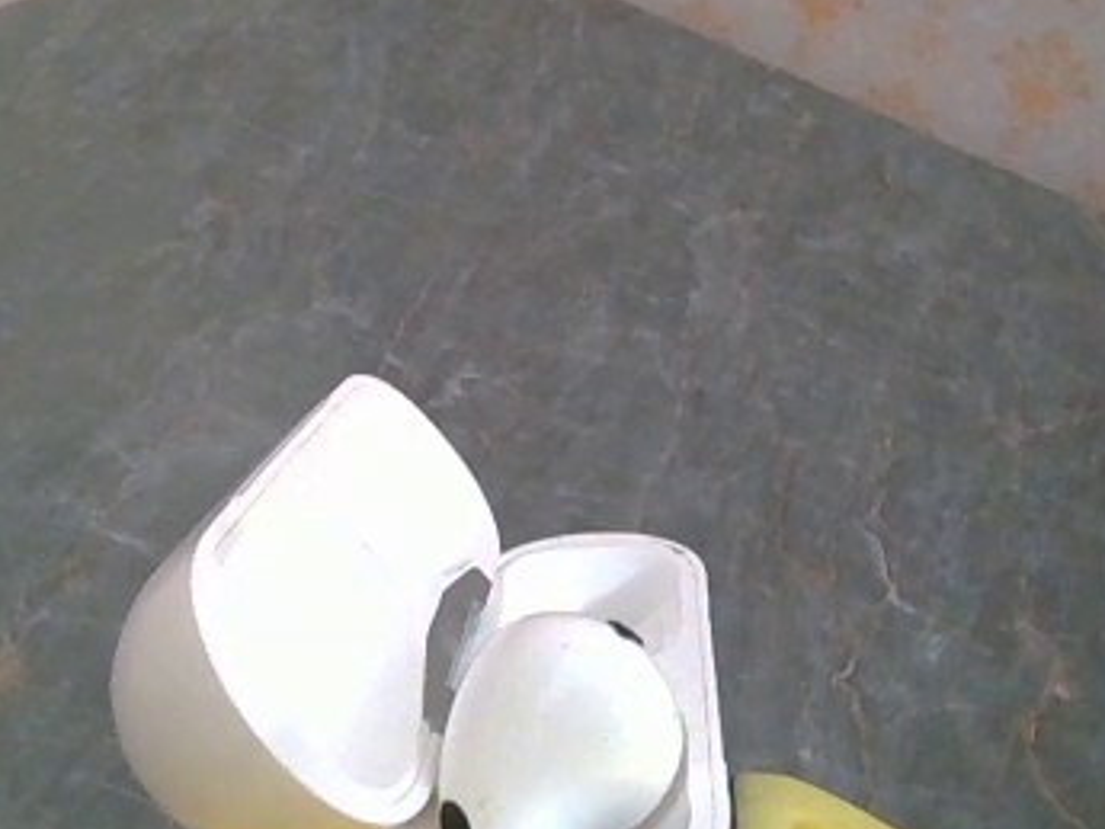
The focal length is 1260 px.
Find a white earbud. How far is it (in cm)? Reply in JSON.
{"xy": [562, 760], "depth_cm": 7.4}
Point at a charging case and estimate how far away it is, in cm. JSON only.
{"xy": [277, 654], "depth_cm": 7.4}
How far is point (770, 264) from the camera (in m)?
0.612
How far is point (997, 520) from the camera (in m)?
0.505
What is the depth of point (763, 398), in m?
0.540
